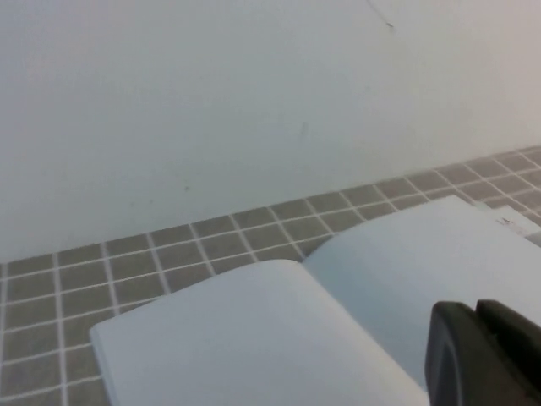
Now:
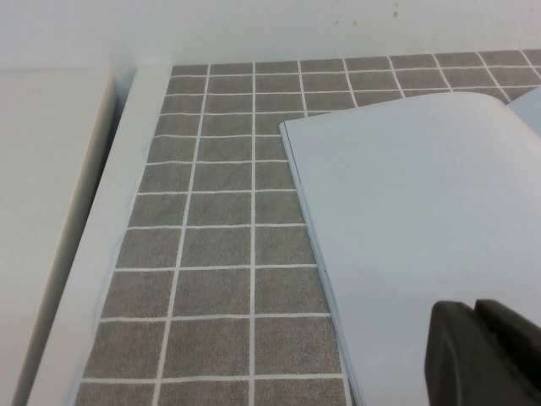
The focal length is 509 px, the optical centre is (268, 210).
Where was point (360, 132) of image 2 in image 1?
[173, 322]
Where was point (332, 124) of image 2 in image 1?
[145, 318]
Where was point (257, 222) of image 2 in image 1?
out of view
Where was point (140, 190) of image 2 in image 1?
out of view
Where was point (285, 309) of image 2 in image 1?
out of view
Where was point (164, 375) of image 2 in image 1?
out of view
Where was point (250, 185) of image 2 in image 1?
out of view
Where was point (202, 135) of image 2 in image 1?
[3, 361]
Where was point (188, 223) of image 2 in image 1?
out of view
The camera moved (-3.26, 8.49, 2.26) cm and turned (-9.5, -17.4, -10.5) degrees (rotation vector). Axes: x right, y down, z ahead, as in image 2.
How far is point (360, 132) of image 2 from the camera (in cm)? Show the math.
In image 1: (173, 322)
Lens distortion: small
Without the rotation = (173, 322) rotated by (9.5, 17.4, 10.5) degrees = (318, 230)
Disparity in y = 230 - 132 = 98 px
Pixels from centre = 230 - 210 = 20 px
Depth = (focal length * move down - pixels from centre * move ahead) / disparity = (509 * 8.49 - 20 * 2.26) / 98 = (4321.41 - 45.2) / 98 = 4276.21 / 98 = 43.6 cm
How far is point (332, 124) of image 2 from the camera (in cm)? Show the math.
In image 1: (145, 318)
Lens distortion: small
Without the rotation = (145, 318) rotated by (9.5, 17.4, 10.5) degrees = (293, 221)
Disparity in y = 221 - 124 = 97 px
Pixels from centre = 221 - 210 = 11 px
Depth = (focal length * move down - pixels from centre * move ahead) / disparity = (509 * 8.49 - 11 * 2.26) / 97 = (4321.41 - 24.86) / 97 = 4296.55 / 97 = 44.3 cm
